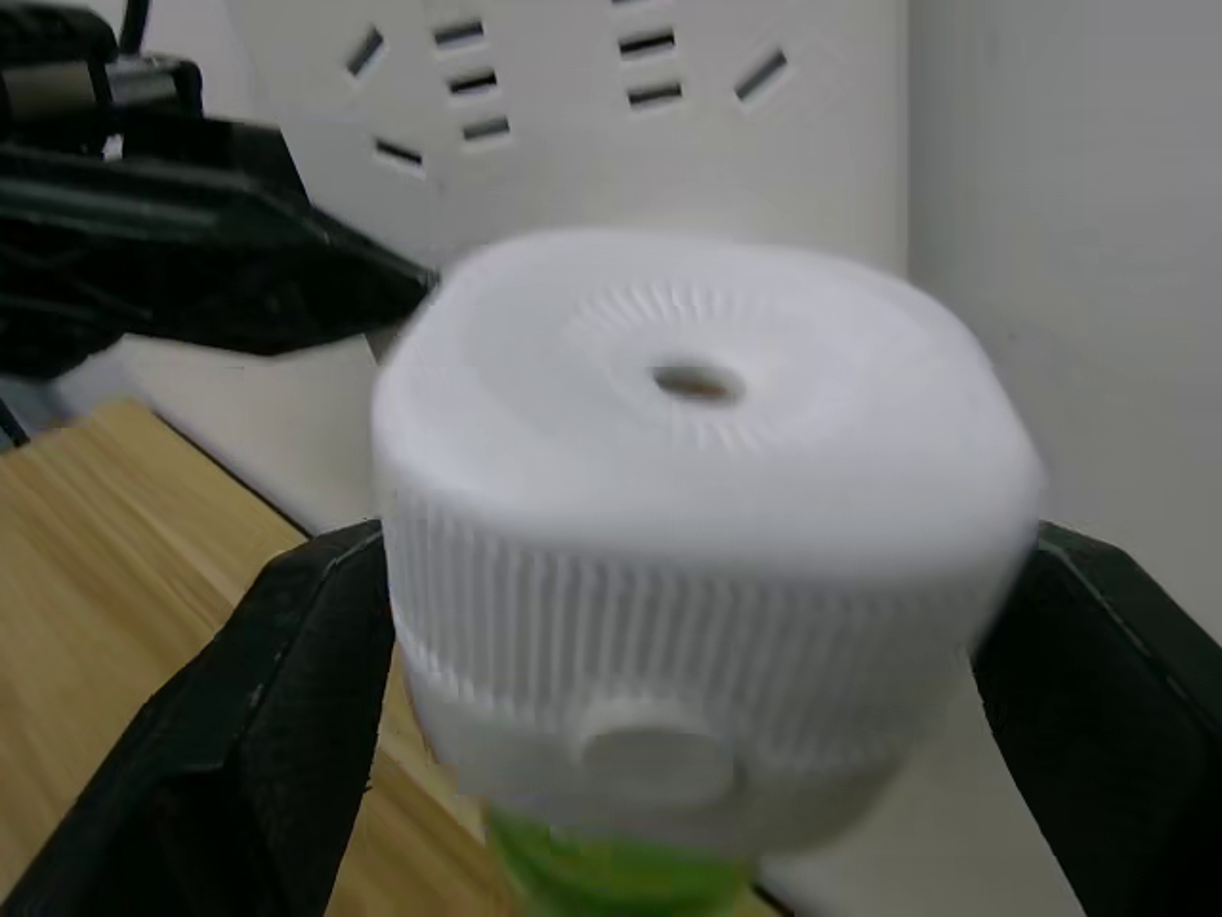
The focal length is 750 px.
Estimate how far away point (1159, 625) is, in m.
0.066
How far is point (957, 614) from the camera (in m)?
0.068
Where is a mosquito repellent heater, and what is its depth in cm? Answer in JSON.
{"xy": [617, 405], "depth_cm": 7.0}
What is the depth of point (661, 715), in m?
0.062
